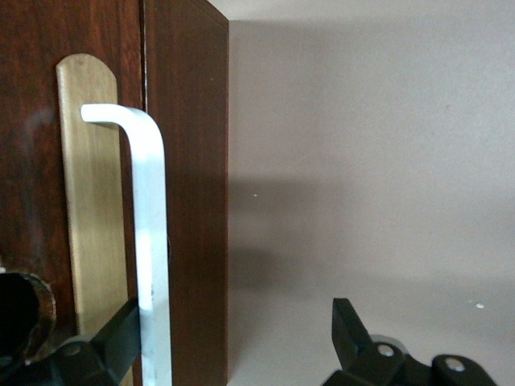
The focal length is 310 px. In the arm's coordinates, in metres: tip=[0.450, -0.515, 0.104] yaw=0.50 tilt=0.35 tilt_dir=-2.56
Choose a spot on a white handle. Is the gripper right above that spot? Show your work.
White handle: at (140, 128)
Where the gripper would land: (293, 252)
Error right in the image ≈ -0.018 m
Error up in the image ≈ 0.094 m
Image right, in the arm's axes = (cos(yaw), sin(yaw)) = (cos(0.50), sin(0.50)) = (0.878, 0.479)
Image up, in the arm's axes = (-sin(yaw), cos(yaw)) = (-0.479, 0.878)
Move = error right × image right + error up × image up = -0.018 × (0.878, 0.479) + 0.094 × (-0.479, 0.878) = (-0.061, 0.074) m
New position = tip + move = (0.450, -0.515) + (-0.061, 0.074) = (0.389, -0.441) m
Distance to move = √((-0.061)² + 0.074²) = 0.096 m
Lined up (within 0.02 m)? 0.096 ≥ 0.02, so no
